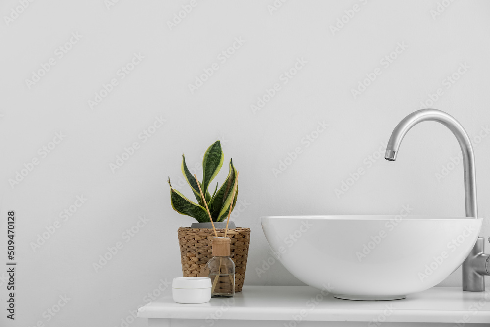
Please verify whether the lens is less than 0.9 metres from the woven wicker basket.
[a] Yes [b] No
b
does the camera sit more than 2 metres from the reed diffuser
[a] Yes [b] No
b
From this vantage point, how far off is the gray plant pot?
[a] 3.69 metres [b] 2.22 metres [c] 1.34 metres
c
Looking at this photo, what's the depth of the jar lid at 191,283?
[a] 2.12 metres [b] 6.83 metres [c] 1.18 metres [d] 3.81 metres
c
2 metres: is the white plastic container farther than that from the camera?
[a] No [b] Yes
a
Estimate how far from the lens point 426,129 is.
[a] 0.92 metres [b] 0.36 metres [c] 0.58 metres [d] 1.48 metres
d
